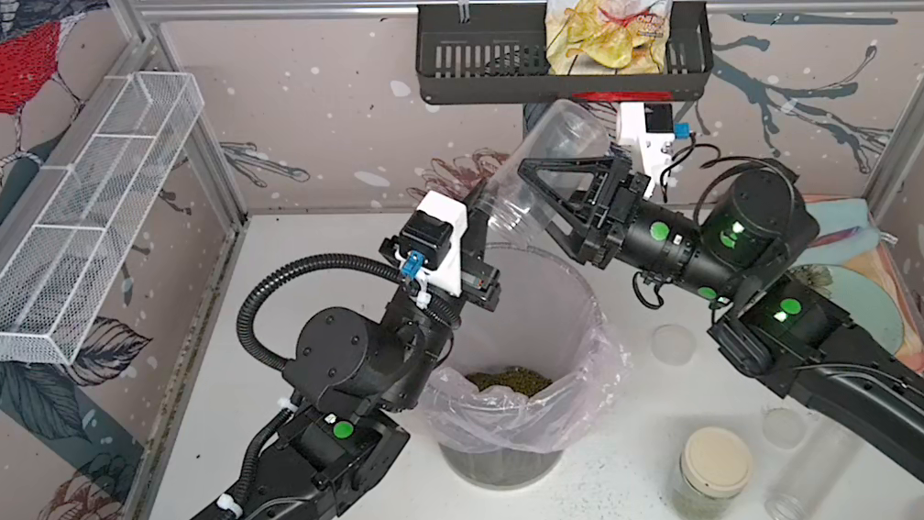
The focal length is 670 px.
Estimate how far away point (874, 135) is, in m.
1.18
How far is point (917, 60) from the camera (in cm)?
106.6
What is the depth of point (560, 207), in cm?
52.9
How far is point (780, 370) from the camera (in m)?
0.51
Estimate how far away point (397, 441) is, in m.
0.53
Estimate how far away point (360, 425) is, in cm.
50.0
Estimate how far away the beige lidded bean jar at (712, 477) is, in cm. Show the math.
Actual span ≈ 7.9 cm
Edge pixels: (678, 470), (747, 484)
Span in the image = √((747 - 678)² + (484 - 470)²) = 70 px
Distance from the camera = focal length · actual span / span in the image = 670 · 7.9 / 70 = 75.6 cm
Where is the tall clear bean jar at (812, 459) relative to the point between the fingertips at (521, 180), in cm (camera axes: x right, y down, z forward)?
40.3, 34.2, 33.7
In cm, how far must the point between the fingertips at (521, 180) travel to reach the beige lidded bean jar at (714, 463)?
42.2
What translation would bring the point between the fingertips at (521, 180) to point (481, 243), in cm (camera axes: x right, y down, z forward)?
-3.6, 5.4, 2.4
